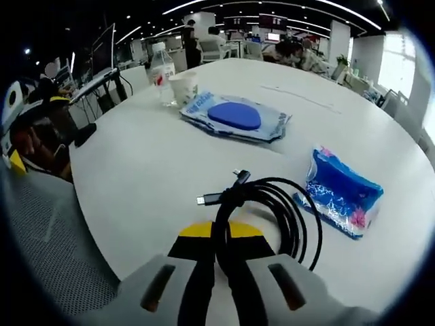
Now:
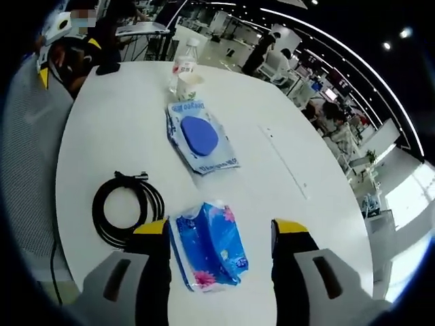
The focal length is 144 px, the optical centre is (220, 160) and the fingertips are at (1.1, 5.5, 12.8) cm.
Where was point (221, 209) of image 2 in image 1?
[321, 150]
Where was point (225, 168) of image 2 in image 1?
[286, 122]
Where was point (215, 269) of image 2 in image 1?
[358, 200]
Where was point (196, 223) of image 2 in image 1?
[318, 178]
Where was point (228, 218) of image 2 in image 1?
[329, 154]
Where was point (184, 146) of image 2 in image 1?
[235, 130]
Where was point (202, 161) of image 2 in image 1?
[265, 130]
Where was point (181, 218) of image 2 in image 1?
[306, 184]
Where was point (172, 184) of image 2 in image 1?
[264, 166]
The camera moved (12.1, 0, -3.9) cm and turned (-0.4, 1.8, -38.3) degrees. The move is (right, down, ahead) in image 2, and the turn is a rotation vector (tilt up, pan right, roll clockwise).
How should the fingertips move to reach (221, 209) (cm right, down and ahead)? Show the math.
Same point in image 1: (321, 150)
Lens distortion: too large to triangulate
Depth by eye: about 21.6 cm
Right of the camera: about 0.1 cm
Down from the camera: about 7.7 cm
From the fingertips = (right, down, depth) - fingertips = (0.1, 7.7, 21.6) - (1.1, 5.5, 12.8) = (-1.0, 2.2, 8.8) cm
Between the fingers? no
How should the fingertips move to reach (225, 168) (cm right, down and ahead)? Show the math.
Same point in image 1: (286, 122)
Lens distortion: too large to triangulate
Depth by eye: about 28.1 cm
Right of the camera = (x - centre x) * depth / focal length = (225 - 220) * 28.1 / 144 = 1.0 cm
Down from the camera = (y - centre y) * depth / focal length = (168 - 160) * 28.1 / 144 = 1.6 cm
From the fingertips = (right, down, depth) - fingertips = (1.0, 1.6, 28.1) - (1.1, 5.5, 12.8) = (-0.1, -3.9, 15.3) cm
Between the fingers? no
